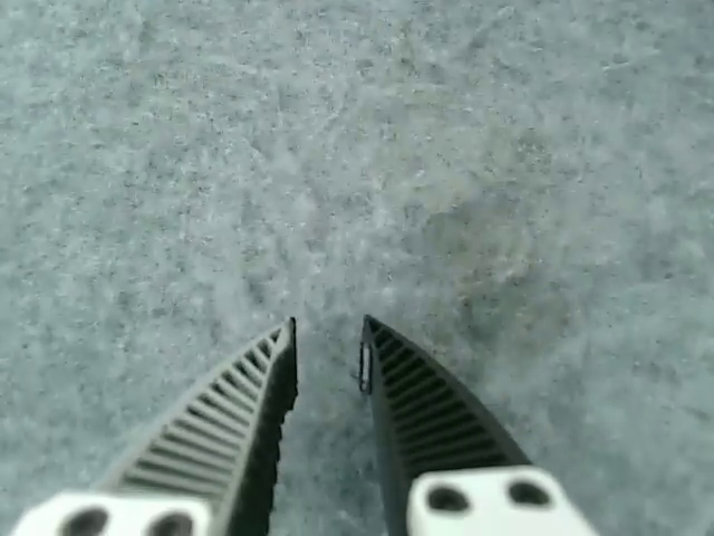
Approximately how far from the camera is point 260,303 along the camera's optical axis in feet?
0.53

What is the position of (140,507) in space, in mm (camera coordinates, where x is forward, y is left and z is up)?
(72, 31, -34)

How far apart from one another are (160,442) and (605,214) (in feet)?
0.50

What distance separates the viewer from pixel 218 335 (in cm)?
15.7

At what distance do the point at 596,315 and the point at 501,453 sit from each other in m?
0.09

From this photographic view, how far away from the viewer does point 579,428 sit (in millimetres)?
150

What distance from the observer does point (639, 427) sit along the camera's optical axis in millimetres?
151

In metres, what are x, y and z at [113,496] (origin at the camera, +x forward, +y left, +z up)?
(0.075, 0.036, -0.033)

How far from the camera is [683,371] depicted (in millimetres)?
157

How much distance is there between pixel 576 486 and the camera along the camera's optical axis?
0.476ft

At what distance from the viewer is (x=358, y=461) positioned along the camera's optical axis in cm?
14.7

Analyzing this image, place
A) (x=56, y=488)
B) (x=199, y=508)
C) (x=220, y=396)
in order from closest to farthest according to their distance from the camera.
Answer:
(x=199, y=508) → (x=220, y=396) → (x=56, y=488)

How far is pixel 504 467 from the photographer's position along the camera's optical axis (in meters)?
0.08

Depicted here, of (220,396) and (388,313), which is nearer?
(220,396)

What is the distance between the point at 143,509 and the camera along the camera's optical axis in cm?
7.2

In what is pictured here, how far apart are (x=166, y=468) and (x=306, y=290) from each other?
83 millimetres

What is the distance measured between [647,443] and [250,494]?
0.12m

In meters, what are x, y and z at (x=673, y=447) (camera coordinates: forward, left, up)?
(0.150, -0.094, -0.052)

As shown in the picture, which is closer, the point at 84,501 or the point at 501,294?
the point at 84,501

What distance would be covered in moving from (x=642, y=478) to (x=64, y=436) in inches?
6.65

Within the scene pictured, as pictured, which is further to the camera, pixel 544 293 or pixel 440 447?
pixel 544 293

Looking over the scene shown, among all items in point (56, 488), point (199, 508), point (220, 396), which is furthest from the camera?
point (56, 488)

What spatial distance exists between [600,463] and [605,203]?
8.4cm
